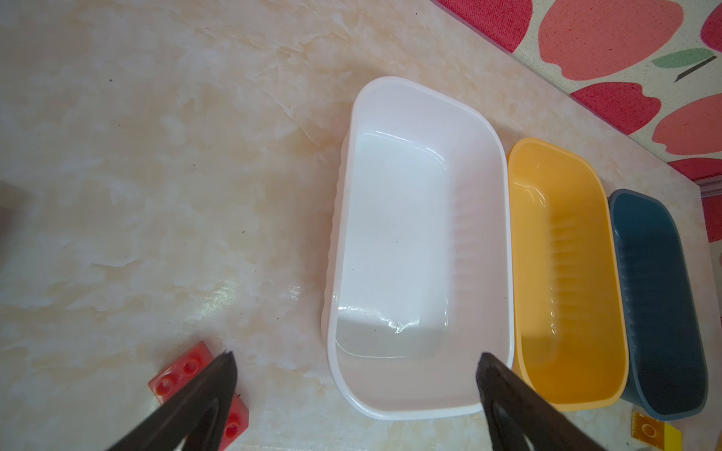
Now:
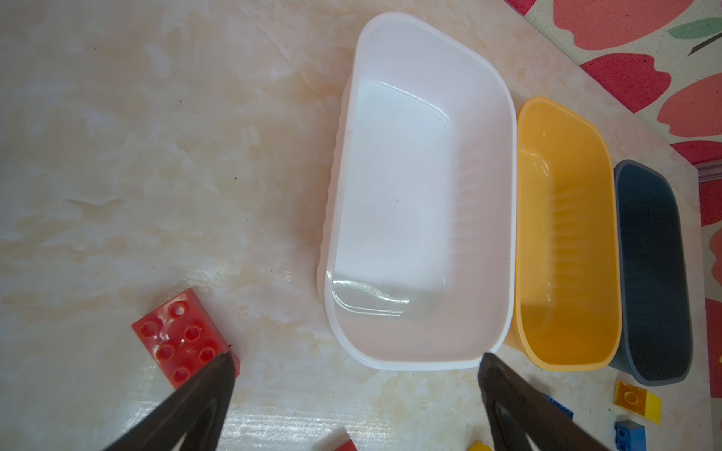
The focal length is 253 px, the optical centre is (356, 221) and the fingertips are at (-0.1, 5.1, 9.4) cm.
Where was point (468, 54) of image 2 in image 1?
[457, 106]
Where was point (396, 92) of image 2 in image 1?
[393, 139]
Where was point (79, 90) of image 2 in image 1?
[104, 163]
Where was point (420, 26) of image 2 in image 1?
[412, 87]
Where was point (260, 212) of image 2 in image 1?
[267, 263]
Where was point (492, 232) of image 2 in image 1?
[489, 270]
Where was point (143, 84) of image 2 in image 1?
[160, 153]
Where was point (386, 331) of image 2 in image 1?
[390, 374]
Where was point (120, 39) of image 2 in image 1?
[141, 114]
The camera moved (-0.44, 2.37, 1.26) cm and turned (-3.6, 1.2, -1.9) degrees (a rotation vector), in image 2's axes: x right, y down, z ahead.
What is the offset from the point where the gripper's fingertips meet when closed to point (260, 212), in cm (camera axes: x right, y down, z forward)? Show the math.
Match in image 1: (267, 263)
Lens distortion: small, but non-square pixels can throw off triangulation
Depth by eye: about 20.3 cm
Right of the camera = (x - centre x) * depth / focal length = (260 - 356) * 20.3 / 253 = -7.7 cm
Down from the camera = (y - centre y) * depth / focal length = (212 - 221) * 20.3 / 253 = -0.7 cm
Offset = (right, down, depth) - fingertips = (-7.7, -0.7, 20.3) - (-0.1, 5.1, 9.4) = (-7.6, -5.8, 10.9) cm
If I closed now, would that point be between the fingertips? no
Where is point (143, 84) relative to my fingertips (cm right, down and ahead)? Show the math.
Match in image 1: (160, 153)
Lens distortion: small, but non-square pixels can throw off triangulation
Depth by eye: about 18.2 cm
Right of the camera: about -15.4 cm
Down from the camera: about -9.2 cm
Offset = (right, down, depth) - fingertips = (-15.4, -9.2, 18.2) - (-0.1, 5.1, 9.4) = (-15.3, -14.3, 8.8) cm
If I closed now, would that point be between the fingertips? no
